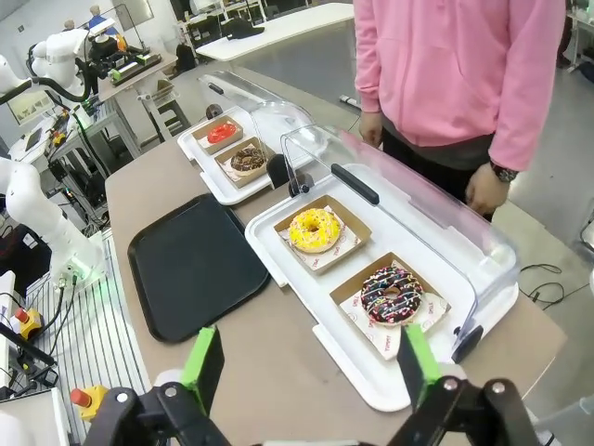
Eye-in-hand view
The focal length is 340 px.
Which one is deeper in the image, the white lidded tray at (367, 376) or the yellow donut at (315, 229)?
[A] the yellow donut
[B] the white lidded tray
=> A
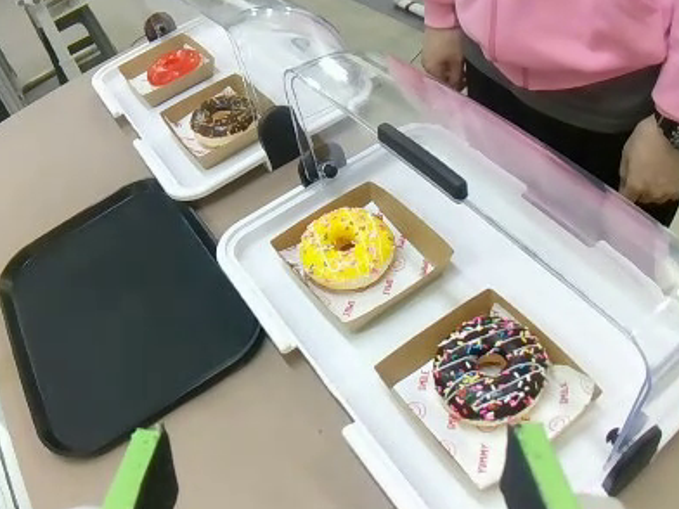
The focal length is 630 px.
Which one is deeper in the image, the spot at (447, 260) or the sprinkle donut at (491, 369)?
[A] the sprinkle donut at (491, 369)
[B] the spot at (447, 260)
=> B
